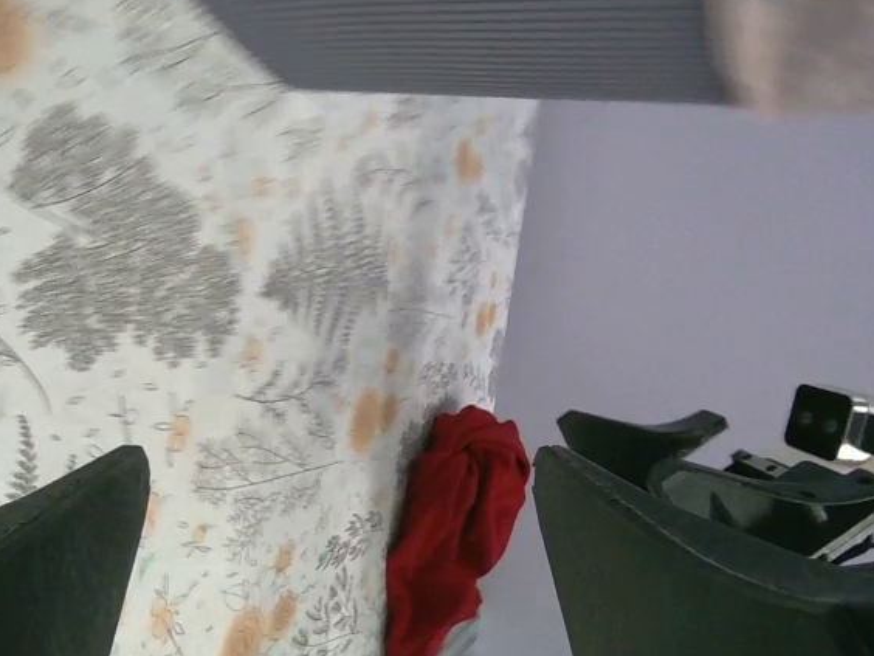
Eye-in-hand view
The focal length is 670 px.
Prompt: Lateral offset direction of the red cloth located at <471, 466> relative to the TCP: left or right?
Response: right

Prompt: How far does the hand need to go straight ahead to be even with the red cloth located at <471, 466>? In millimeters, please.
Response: roughly 218 millimeters

